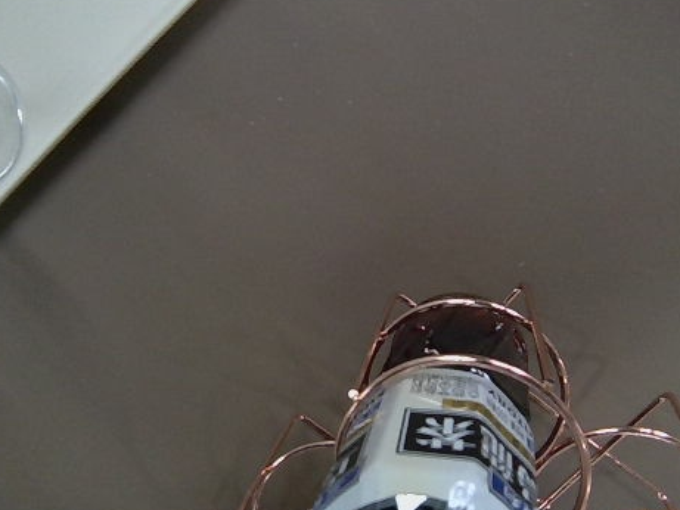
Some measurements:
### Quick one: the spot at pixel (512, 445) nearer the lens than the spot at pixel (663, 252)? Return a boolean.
true

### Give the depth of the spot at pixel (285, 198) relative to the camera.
approximately 35.4 centimetres

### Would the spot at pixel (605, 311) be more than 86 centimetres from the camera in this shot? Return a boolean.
false

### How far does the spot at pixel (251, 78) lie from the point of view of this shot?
approximately 34.4 centimetres

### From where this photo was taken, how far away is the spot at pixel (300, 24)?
approximately 33.7 centimetres

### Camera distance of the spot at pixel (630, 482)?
approximately 36.6 centimetres

